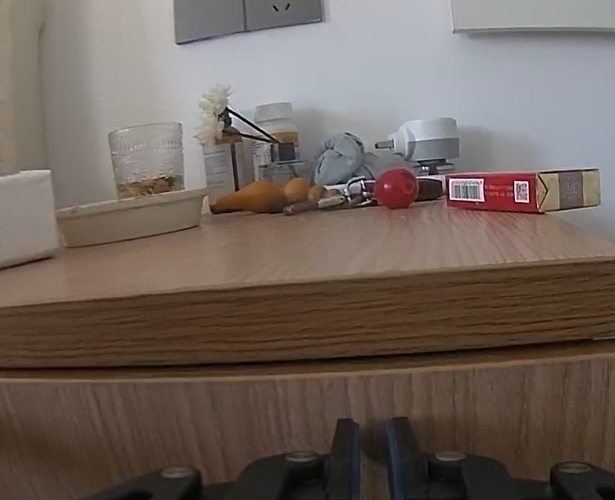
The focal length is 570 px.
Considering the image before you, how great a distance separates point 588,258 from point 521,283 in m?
0.022

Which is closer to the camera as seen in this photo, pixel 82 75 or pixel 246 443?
pixel 246 443

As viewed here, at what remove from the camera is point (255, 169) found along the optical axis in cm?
59.0

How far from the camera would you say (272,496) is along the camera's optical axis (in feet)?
0.258

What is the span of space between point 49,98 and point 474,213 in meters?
0.582

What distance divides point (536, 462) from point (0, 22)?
688mm

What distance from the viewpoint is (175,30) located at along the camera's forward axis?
62.6cm

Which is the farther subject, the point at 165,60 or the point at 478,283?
the point at 165,60

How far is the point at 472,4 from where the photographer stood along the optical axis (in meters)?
0.553

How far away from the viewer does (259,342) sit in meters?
0.174

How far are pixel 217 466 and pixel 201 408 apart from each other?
0.062 ft

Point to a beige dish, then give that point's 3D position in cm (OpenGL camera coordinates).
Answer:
(131, 217), at (-12.7, 2.5, -39.7)

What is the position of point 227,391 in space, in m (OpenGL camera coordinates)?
(-0.025, -0.043, -0.170)

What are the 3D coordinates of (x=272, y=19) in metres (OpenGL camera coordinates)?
(-0.044, 0.262, -0.608)

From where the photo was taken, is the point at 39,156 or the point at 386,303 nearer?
the point at 386,303

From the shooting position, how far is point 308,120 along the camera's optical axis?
0.621 m

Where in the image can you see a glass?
[146,159]

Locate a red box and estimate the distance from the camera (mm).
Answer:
(520, 190), 286 mm

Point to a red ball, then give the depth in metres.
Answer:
(398,186), 0.391 metres

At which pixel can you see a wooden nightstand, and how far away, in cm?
(284,274), 17.8 cm

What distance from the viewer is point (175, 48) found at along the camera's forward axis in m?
0.632

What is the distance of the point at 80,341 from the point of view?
187 millimetres
